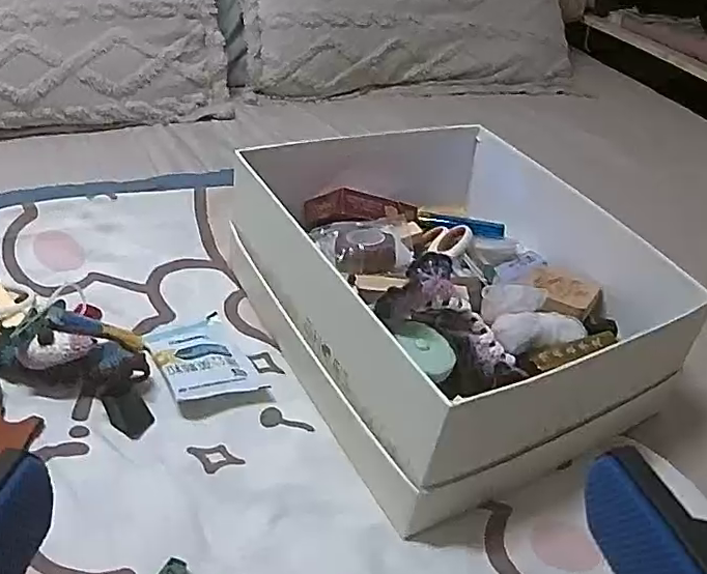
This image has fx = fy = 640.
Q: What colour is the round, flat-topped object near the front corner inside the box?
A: Pale green
Q: Pixel (265, 285) or the white box at (570, 411), which one's closer?
A: white box at (570, 411)
Q: What's the camera depth reading for pixel (631, 101) (centimetres)? Just the number.
A: 117.1
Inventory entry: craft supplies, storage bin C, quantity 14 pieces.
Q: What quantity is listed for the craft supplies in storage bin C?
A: The listed quantity is 14 pieces.
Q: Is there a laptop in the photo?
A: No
Q: Estimate depth: the blue-white packet at (207, 365). [centimetres] Just the number.
A: 44.9
Q: At what distance from the camera does pixel (328, 384) appear (centimetres)? Just the number.
A: 42.6
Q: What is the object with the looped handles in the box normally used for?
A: Cutting things
